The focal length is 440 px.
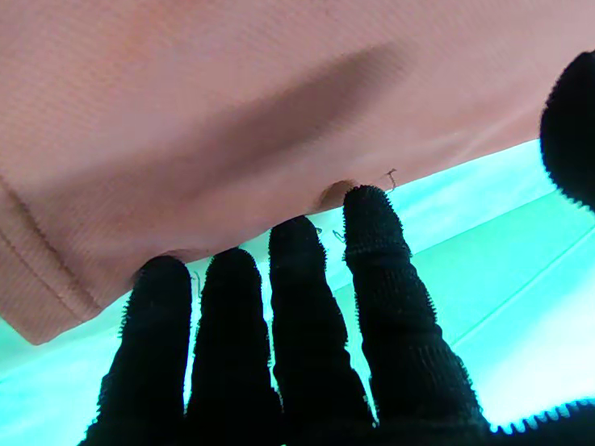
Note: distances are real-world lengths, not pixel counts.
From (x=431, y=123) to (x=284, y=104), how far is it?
6.6cm

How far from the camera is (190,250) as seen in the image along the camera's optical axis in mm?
139

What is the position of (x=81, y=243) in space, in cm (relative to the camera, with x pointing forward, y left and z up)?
(11.6, 5.6, -0.5)

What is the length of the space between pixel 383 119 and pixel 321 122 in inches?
0.95

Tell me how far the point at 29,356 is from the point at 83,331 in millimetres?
20

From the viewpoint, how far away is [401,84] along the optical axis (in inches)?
4.89

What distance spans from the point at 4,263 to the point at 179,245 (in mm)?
44

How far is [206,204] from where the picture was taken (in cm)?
12.6

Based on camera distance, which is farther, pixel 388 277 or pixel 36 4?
pixel 388 277

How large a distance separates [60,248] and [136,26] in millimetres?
65

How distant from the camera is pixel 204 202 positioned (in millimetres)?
126

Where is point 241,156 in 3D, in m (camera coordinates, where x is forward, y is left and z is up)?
(0.118, 0.015, 0.018)

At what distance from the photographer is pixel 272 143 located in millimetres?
120

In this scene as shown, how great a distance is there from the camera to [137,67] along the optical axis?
0.083 m

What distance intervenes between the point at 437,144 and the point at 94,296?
13.2 centimetres

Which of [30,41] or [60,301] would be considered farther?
[60,301]

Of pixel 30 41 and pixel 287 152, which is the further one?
pixel 287 152

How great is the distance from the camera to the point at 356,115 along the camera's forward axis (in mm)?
127

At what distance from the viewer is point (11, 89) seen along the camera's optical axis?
3.03 inches

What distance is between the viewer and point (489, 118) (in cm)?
16.9

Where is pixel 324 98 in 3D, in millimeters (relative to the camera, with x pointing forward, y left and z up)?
(115, -7, 33)
